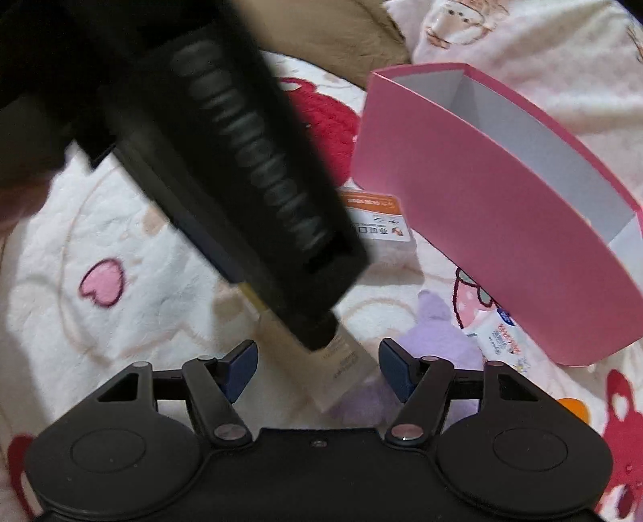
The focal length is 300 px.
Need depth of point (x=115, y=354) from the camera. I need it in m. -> about 0.147 m
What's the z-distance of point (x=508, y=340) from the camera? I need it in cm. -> about 18.2 cm
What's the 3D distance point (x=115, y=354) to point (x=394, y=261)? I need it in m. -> about 0.189 m
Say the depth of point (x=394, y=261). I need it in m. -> about 0.195 m
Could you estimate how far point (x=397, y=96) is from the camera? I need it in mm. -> about 166 mm
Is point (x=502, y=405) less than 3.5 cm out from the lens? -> no
